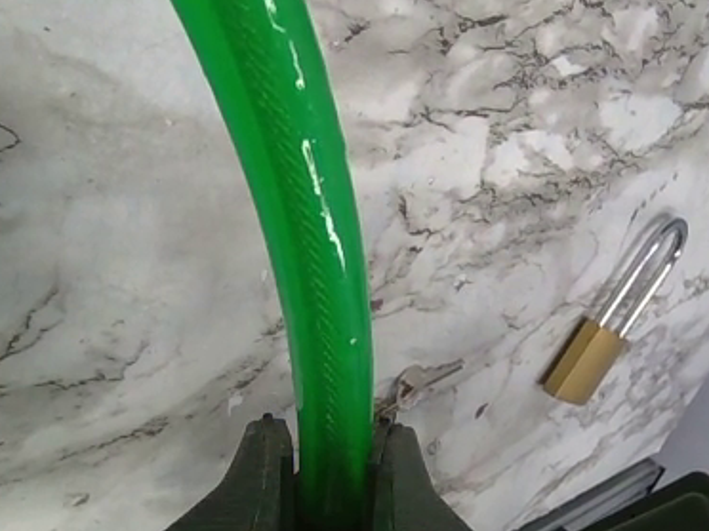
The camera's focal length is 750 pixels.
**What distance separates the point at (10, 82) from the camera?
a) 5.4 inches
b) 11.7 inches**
a

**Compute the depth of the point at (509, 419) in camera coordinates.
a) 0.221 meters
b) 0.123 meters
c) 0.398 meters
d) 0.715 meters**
c

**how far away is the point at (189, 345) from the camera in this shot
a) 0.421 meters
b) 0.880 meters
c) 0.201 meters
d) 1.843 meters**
c

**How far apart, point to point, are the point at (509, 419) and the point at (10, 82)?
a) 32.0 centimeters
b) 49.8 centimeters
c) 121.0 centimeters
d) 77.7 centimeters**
a

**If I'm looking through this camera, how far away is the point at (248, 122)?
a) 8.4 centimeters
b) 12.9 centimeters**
a

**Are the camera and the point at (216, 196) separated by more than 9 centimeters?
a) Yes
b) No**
a

